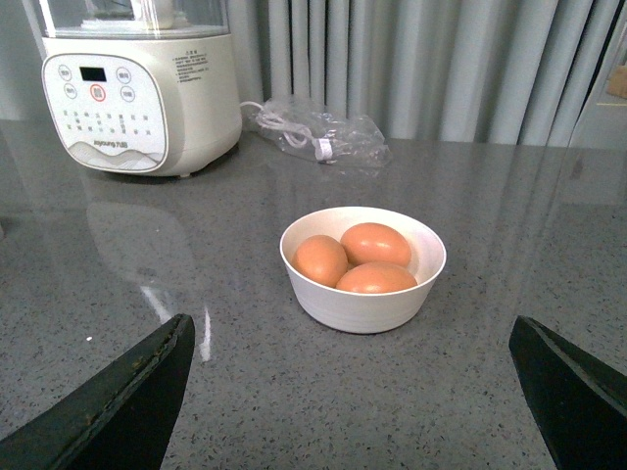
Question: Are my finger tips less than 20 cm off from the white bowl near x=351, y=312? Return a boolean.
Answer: true

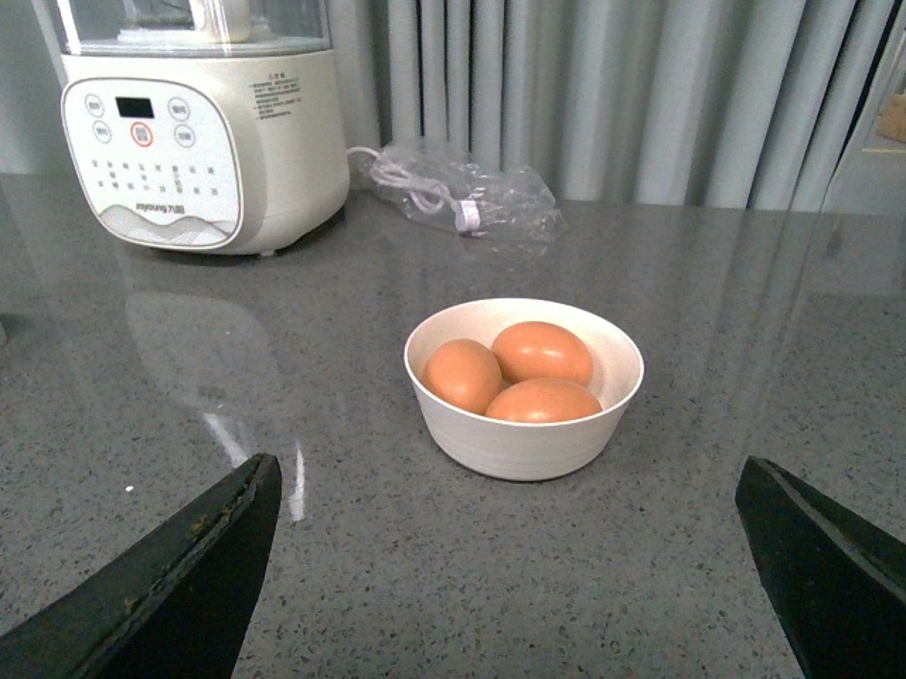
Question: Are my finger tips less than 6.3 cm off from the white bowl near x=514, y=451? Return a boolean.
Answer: false

